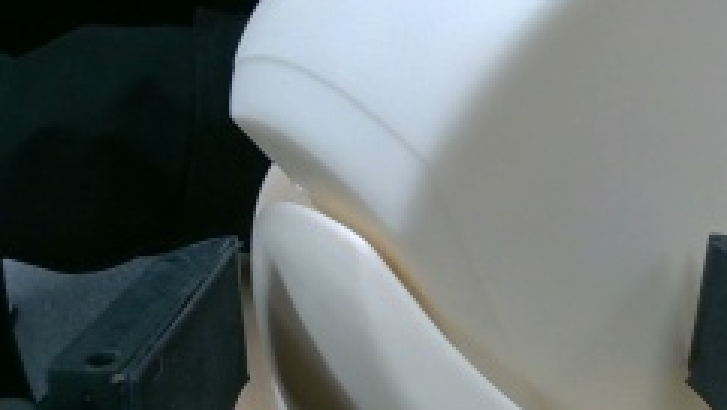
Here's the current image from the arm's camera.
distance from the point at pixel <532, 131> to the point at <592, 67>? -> 0.014 m
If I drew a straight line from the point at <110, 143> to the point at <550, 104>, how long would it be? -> 0.207 m
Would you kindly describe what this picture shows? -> A close-up of smooth, pale, curved surfaces between two dark gripper jaws, with a dark background at the left.
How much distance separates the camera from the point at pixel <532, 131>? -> 0.092 m
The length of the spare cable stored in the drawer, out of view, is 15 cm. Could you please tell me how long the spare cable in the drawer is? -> 15 cm.
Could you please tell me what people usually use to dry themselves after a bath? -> A towel.
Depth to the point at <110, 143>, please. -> 0.259 m
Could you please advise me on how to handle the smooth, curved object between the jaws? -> Grip it gently and evenly from both sides, as its smooth curved surface could slip.
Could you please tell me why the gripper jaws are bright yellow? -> They're actually dark grey, not yellow.
